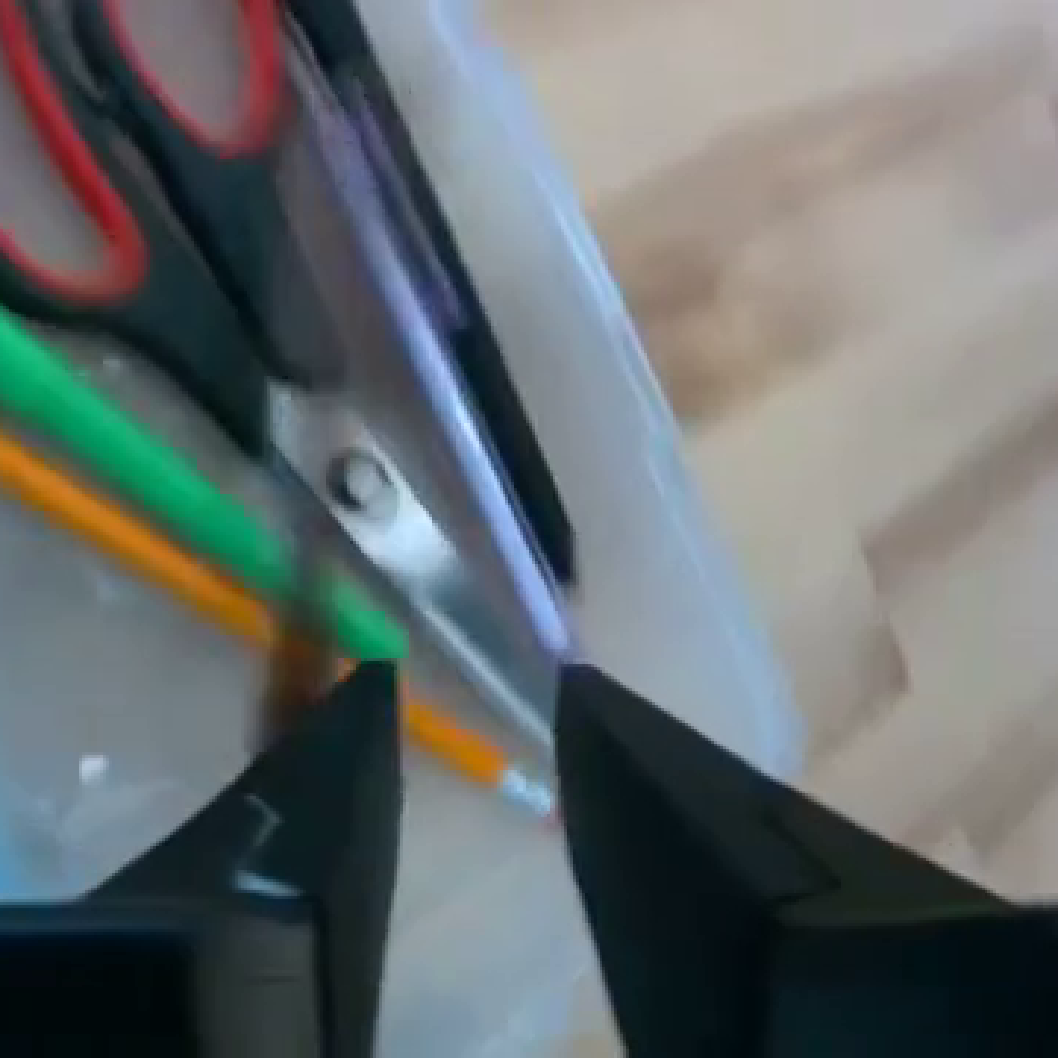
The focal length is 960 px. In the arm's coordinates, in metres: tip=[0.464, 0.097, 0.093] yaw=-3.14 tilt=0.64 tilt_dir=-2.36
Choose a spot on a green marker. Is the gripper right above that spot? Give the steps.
Green marker: at (7, 336)
Where the gripper would land: (225, 666)
Error right in the image: about -0.045 m
Error up in the image: about 0.059 m
Image right, in the arm's axes = (cos(yaw), sin(yaw)) = (cos(-3.14), sin(-3.14)) = (-1.000, -0.002)
Image up, in the arm's axes = (-sin(yaw), cos(yaw)) = (0.002, -1.000)
Move = error right * image right + error up * image up = -0.045 * (-1.000, -0.002) + 0.059 * (0.002, -1.000) = (0.045, -0.059) m
Target = tip + move = (0.464, 0.097) + (0.045, -0.059) = (0.509, 0.038) m
Length of the move = sqrt(0.045^2 + (-0.059)^2) = 0.074 m
Lined up (within 0.02 m)? 0.074 >= 0.02, so no
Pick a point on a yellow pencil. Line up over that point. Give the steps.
Yellow pencil: at (33, 483)
Where the gripper would land: (225, 666)
Error right in the image: about -0.040 m
Error up in the image: about 0.034 m
Image right, in the arm's axes = (cos(yaw), sin(yaw)) = (cos(-3.14), sin(-3.14)) = (-1.000, -0.002)
Image up, in the arm's axes = (-sin(yaw), cos(yaw)) = (0.002, -1.000)
Move = error right * image right + error up * image up = -0.040 * (-1.000, -0.002) + 0.034 * (0.002, -1.000) = (0.040, -0.034) m
Target = tip + move = (0.464, 0.097) + (0.040, -0.034) = (0.504, 0.063) m
Length of the move = sqrt(0.040^2 + (-0.034)^2) = 0.052 m
Lined up before moving (within 0.02 m)? 0.052 >= 0.02, so no
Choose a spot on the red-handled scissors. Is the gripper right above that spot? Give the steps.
Red-handled scissors: at (86, 195)
Where the gripper would land: (225, 666)
Error right in the image: about -0.032 m
Error up in the image: about 0.089 m
Image right, in the arm's axes = (cos(yaw), sin(yaw)) = (cos(-3.14), sin(-3.14)) = (-1.000, -0.002)
Image up, in the arm's axes = (-sin(yaw), cos(yaw)) = (0.002, -1.000)
Move = error right * image right + error up * image up = -0.032 * (-1.000, -0.002) + 0.089 * (0.002, -1.000) = (0.032, -0.089) m
Target = tip + move = (0.464, 0.097) + (0.032, -0.089) = (0.496, 0.008) m
Length of the move = sqrt(0.032^2 + (-0.089)^2) = 0.095 m
Lined up (within 0.02 m)? 0.095 >= 0.02, so no
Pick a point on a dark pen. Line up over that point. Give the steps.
Dark pen: at (506, 439)
Where the gripper would land: (225, 666)
Error right in the image: about 0.057 m
Error up in the image: about 0.049 m
Image right, in the arm's axes = (cos(yaw), sin(yaw)) = (cos(-3.14), sin(-3.14)) = (-1.000, -0.002)
Image up, in the arm's axes = (-sin(yaw), cos(yaw)) = (0.002, -1.000)
Move = error right * image right + error up * image up = 0.057 * (-1.000, -0.002) + 0.049 * (0.002, -1.000) = (-0.057, -0.049) m
Target = tip + move = (0.464, 0.097) + (-0.057, -0.049) = (0.407, 0.048) m
Length of the move = sqrt((-0.057)^2 + (-0.049)^2) = 0.075 m
Lined up before moving (within 0.02 m)? 0.075 >= 0.02, so no
